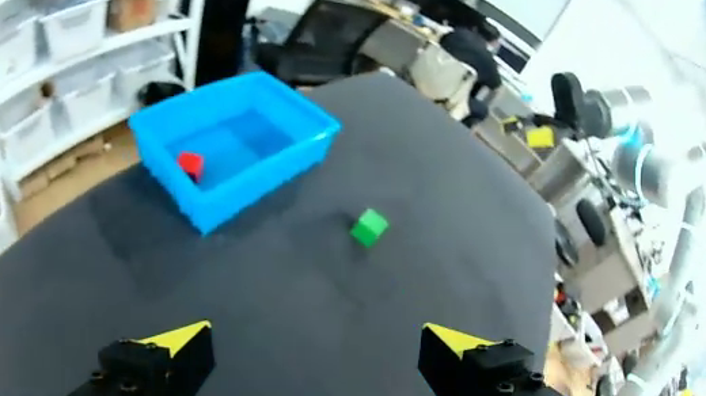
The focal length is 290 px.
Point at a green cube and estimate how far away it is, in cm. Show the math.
Location: (372, 225)
Opposite edges: (358, 241), (379, 215)
Span in the image = sqrt((379 - 358)**2 + (241 - 215)**2) = 33 px
Physical span ~ 4.3 cm
Depth = focal length * physical span / span in the image = 290 * 4.3 / 33 = 37.8 cm
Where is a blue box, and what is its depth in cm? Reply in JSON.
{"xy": [257, 133], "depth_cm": 41.8}
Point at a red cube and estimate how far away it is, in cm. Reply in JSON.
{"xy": [190, 162], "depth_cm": 30.9}
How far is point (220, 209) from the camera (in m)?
0.29
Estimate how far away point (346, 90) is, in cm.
60.9
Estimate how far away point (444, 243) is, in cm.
41.2
